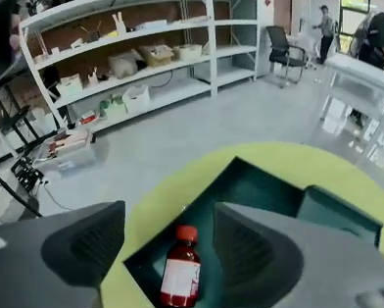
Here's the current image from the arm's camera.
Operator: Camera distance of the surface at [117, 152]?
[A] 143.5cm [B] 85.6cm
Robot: A
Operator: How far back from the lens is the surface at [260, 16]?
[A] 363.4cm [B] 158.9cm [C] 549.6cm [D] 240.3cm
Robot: B
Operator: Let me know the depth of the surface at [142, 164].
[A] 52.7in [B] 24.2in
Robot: A
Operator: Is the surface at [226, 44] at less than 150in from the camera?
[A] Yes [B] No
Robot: A
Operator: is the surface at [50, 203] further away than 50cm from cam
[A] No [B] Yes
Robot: B
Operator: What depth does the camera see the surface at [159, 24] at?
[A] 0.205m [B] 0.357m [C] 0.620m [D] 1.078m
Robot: D
